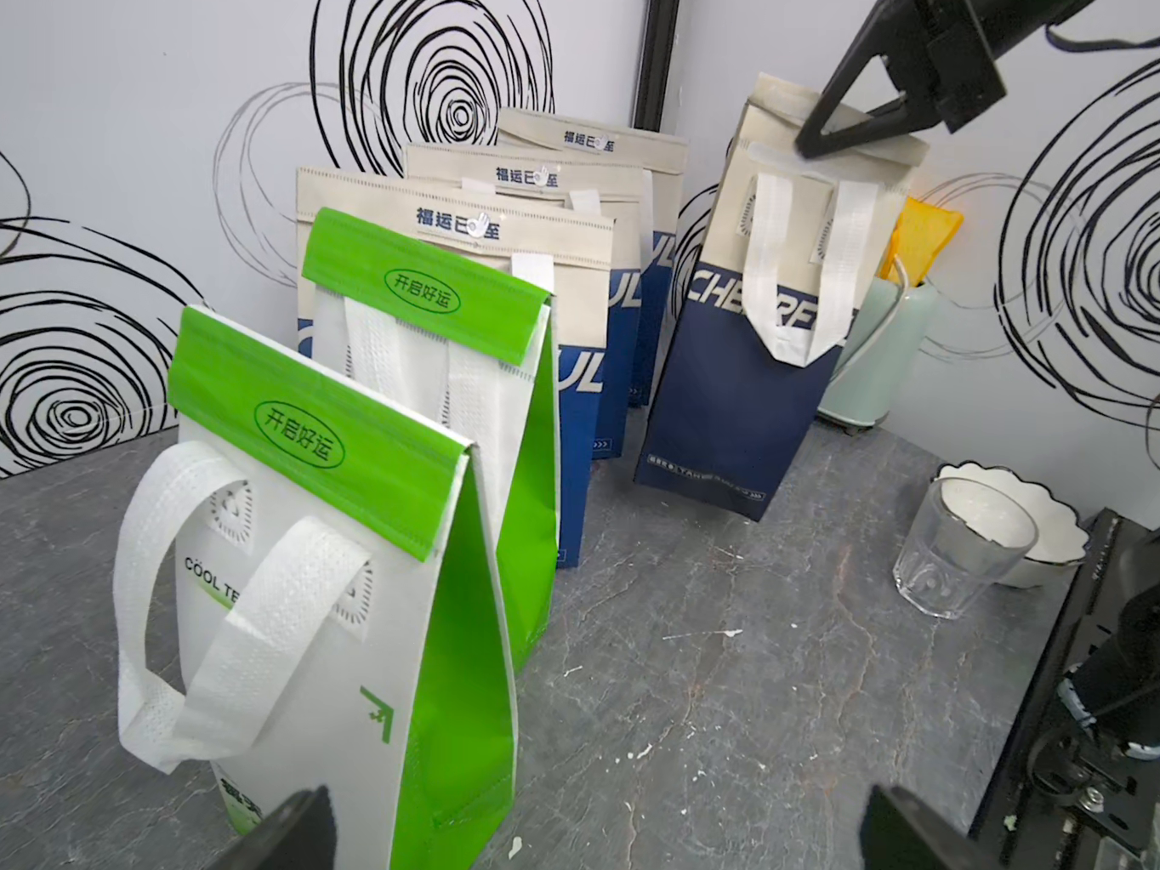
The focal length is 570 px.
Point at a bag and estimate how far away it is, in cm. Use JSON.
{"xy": [314, 497], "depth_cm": 17.2}
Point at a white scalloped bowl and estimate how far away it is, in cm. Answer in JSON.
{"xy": [1056, 554], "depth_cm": 51.4}
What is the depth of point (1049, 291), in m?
0.612
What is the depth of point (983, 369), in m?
0.677
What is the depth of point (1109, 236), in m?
0.566
